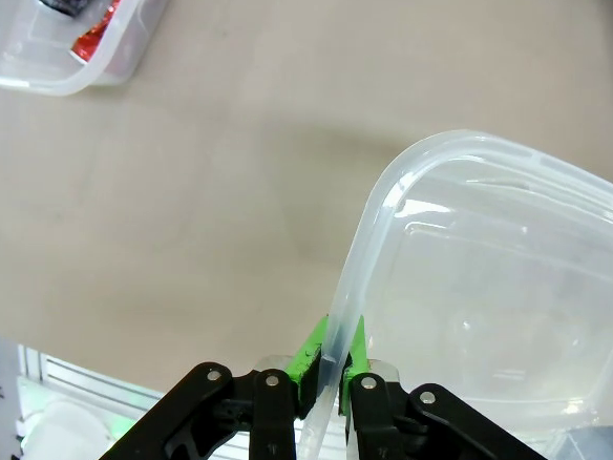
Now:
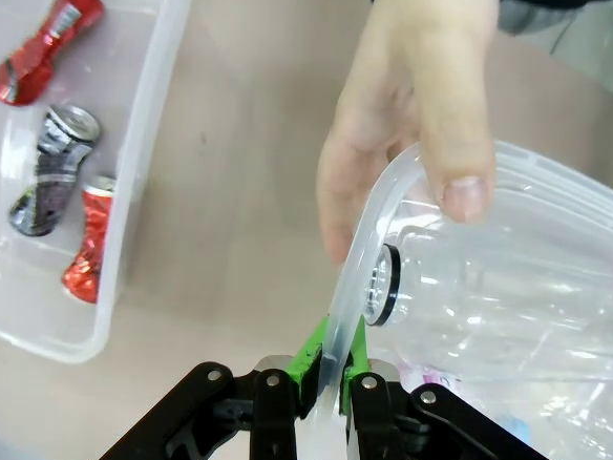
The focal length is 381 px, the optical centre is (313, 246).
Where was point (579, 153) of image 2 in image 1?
[597, 29]
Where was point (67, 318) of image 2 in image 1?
[58, 125]
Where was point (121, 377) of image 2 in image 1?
[103, 196]
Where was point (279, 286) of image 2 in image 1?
[304, 83]
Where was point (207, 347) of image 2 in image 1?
[212, 152]
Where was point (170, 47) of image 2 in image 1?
out of view
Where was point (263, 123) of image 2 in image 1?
out of view
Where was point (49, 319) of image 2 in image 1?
[38, 129]
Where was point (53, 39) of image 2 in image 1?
out of view
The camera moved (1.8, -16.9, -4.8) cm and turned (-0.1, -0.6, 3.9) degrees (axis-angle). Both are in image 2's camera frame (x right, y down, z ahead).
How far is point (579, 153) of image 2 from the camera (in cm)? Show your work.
Match in image 1: (597, 29)
Lens distortion: too large to triangulate
Depth ~ 34.0 cm
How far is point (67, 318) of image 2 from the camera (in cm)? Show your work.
Match in image 1: (58, 125)
Lens distortion: too large to triangulate
Depth ~ 33.0 cm
